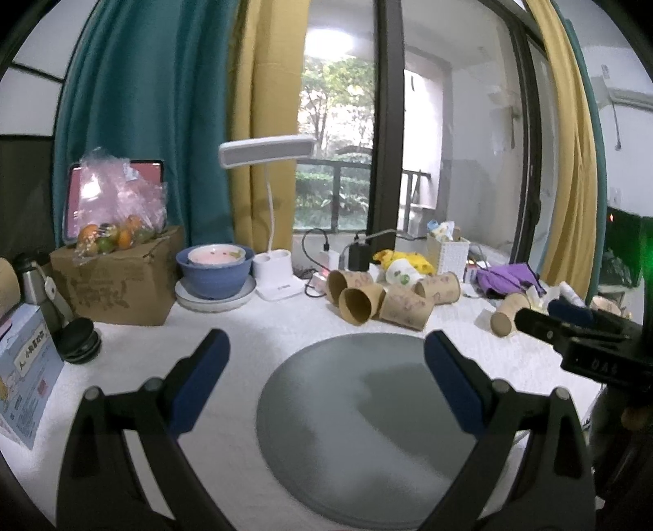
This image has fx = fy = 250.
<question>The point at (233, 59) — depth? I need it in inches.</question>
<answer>13.6 inches.</answer>
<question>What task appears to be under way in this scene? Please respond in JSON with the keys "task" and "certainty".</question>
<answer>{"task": "tabletop manipulation, possibly handling or tidying the items on the table", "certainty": "low"}</answer>
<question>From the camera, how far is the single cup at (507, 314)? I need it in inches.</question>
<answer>14.1 inches.</answer>
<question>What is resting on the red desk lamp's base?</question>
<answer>The desk lamp is white, not red.</answer>
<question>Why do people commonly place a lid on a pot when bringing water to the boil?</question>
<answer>A lid traps heat and steam, so the water boils sooner.</answer>
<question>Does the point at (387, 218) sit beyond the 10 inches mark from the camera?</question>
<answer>Yes.</answer>
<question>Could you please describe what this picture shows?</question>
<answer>The picture shows dark gripper jaws over a white-covered table with a round grey mat, surrounded by items such as brown cups, bowls, a lamp and a cardboard box, in front of a curtained window.</answer>
